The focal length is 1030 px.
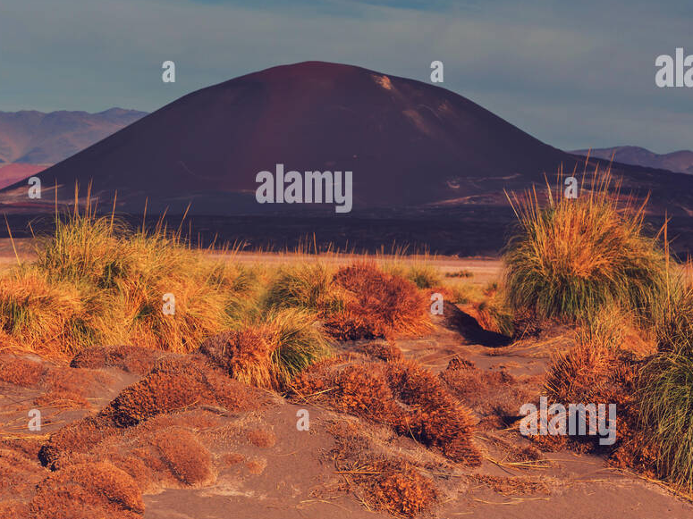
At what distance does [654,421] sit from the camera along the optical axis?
7.05 metres

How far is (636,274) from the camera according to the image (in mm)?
11265

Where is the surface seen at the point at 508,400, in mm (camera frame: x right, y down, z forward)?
(1306, 1141, 8417)

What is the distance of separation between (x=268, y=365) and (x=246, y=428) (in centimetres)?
137

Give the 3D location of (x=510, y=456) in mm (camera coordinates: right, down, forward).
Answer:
(1132, 1363, 7231)

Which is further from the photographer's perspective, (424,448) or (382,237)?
(382,237)

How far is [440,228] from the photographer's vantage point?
1769 inches

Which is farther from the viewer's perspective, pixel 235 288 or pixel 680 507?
pixel 235 288

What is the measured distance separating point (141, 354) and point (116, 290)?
1.69 m

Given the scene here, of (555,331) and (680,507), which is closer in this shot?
(680,507)

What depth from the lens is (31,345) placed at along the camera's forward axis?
9848 millimetres

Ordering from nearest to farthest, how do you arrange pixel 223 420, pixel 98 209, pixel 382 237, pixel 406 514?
1. pixel 406 514
2. pixel 223 420
3. pixel 382 237
4. pixel 98 209

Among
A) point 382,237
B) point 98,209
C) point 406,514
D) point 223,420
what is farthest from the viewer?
point 98,209

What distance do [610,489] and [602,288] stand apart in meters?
4.78

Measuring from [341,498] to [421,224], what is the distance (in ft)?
133

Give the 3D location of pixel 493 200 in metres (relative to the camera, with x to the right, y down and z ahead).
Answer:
(10.00, -4.04, 70.70)

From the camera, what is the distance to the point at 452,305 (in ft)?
44.6

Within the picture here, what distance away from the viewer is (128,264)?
36.1 ft

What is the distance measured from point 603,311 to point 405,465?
4.93m

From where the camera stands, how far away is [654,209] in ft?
214

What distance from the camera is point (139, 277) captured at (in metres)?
10.9

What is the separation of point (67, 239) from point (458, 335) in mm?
4671

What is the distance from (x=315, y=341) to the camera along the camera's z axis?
8.61 metres
